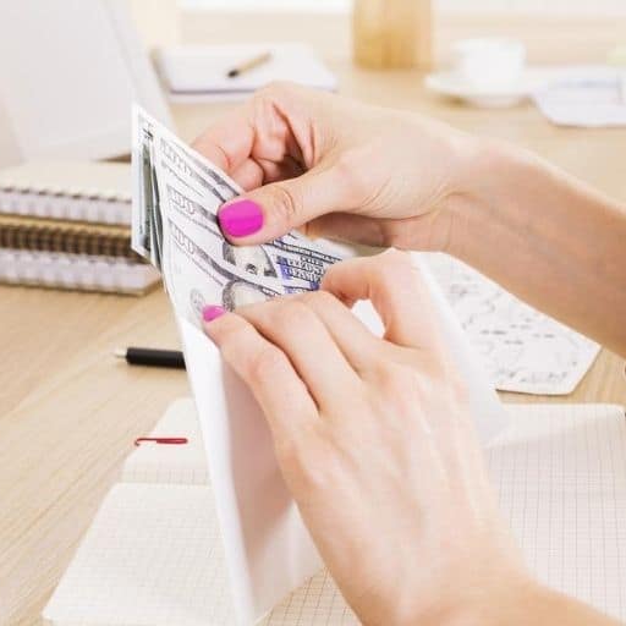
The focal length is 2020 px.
Prompt: Tell me if the hundred dollar bill seen at (199, 236) is wider than 0.1m.
Options: No | Yes
Response: No

Prompt: Is it the white notepad seen at (219, 59) or the graph paper notebook seen at (50, 192) that's closer to the camera?
Options: the graph paper notebook | the white notepad
Response: the graph paper notebook

